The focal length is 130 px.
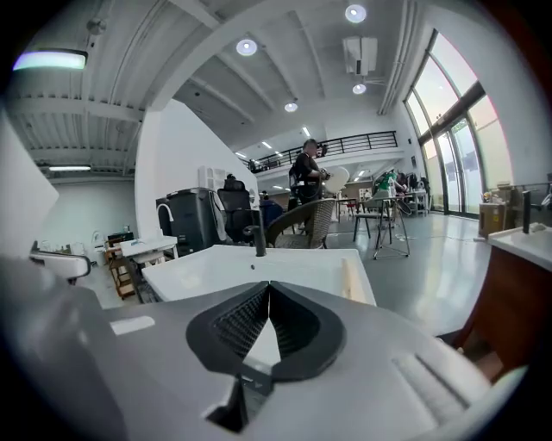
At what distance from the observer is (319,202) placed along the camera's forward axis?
674 millimetres

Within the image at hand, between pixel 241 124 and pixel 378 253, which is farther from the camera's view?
pixel 241 124

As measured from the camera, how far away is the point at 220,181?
10.412ft

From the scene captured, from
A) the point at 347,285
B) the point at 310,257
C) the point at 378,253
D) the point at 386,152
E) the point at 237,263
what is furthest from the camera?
the point at 386,152

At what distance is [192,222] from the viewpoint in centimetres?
145.4

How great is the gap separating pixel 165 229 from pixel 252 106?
22.250ft

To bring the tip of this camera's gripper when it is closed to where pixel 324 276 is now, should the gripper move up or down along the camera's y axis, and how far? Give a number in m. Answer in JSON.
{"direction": "down", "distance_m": 0.098}

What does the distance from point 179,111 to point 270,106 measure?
465.1 centimetres

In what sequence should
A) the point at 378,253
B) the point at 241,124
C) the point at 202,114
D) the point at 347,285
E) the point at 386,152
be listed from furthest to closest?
the point at 241,124 → the point at 202,114 → the point at 386,152 → the point at 378,253 → the point at 347,285

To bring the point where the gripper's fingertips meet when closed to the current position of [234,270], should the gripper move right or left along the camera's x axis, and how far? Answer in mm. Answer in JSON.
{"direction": "left", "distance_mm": 131}

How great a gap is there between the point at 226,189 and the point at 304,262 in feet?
5.181

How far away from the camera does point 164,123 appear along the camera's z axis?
1.874m

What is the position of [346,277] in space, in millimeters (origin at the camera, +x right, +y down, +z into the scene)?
(169, 138, 258)

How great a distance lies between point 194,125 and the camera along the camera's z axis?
2.607 meters

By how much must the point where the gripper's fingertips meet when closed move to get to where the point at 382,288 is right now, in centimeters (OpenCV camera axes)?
(81.2, 47.2, 60.3)

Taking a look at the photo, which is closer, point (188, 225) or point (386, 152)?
point (188, 225)

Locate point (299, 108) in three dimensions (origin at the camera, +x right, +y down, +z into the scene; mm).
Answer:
(1297, -5093, 5014)

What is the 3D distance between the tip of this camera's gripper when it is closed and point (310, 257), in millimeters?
343

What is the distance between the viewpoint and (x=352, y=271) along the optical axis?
0.274 meters

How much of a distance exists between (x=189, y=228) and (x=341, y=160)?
5763 mm

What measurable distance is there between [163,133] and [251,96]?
193.44 inches

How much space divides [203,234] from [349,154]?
5.834 m

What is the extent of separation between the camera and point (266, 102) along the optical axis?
493.2 cm

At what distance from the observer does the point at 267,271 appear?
40.8 cm

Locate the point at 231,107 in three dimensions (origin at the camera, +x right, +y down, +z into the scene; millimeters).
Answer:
(-1903, -5186, 4908)

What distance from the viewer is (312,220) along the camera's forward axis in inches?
27.28
